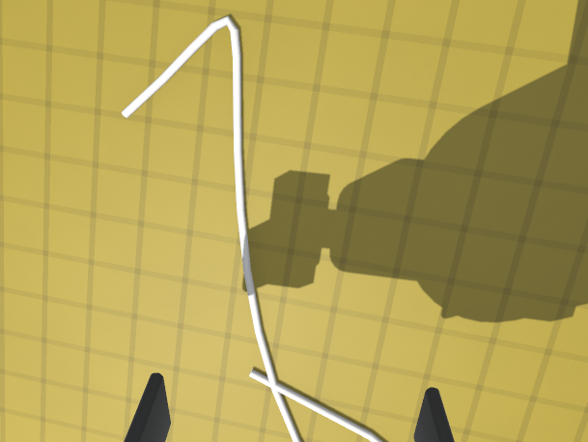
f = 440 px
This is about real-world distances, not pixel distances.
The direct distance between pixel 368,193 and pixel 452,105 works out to 1.7 inches.
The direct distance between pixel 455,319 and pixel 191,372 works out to 4.4 inches.
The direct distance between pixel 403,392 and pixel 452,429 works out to 1.0 inches.
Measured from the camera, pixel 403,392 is 7.0 inches away.
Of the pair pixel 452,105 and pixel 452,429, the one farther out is pixel 452,429.
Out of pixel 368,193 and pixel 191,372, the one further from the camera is pixel 191,372.
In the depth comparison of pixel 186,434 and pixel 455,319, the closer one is pixel 455,319.
